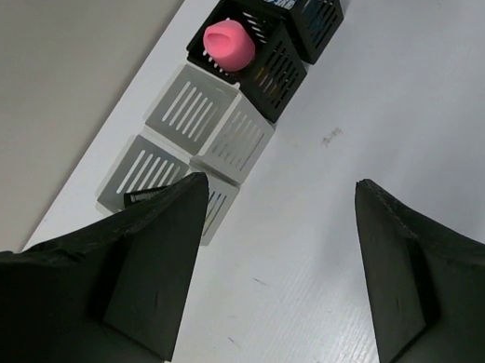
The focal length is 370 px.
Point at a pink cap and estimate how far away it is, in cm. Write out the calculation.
Position in the image: (229, 44)
Opposite edges: (212, 25), (247, 64)
Size in pixels = sqrt((247 - 212)**2 + (64 - 25)**2) = 52 px
Physical size ~ 4.8 cm
Depth = focal length * physical size / size in pixels = 370 * 4.8 / 52 = 34.2 cm
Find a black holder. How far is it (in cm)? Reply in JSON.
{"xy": [311, 13], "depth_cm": 39.2}
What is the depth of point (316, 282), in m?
0.368
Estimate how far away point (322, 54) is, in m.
0.455
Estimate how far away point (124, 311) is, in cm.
8.1
